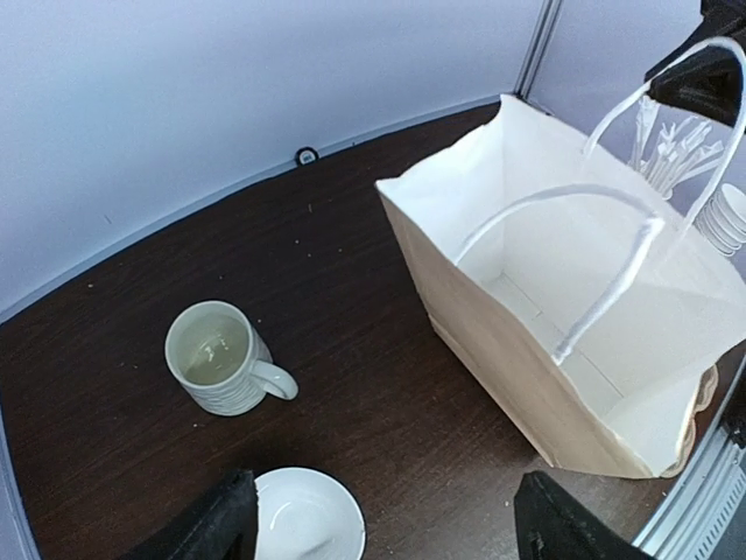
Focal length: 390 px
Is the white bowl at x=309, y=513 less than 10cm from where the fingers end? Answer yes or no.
No
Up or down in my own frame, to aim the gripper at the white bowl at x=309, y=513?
In the end effector's frame, the vertical direction toward the white bowl at x=309, y=513 is down.
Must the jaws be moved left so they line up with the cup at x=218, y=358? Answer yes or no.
Yes
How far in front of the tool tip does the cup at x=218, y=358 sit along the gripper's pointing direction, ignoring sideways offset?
Depth-wise, along the approach, the cup at x=218, y=358 lies in front of the fingers by 27.2cm.
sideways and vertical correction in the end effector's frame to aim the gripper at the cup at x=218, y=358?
In the tool frame, pointing the fingers straight at the cup at x=218, y=358 calls for a shift of 18.6cm to the left and 14.7cm down.
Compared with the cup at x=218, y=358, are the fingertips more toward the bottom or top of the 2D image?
The fingertips are nearer the bottom of the 2D image than the cup at x=218, y=358.
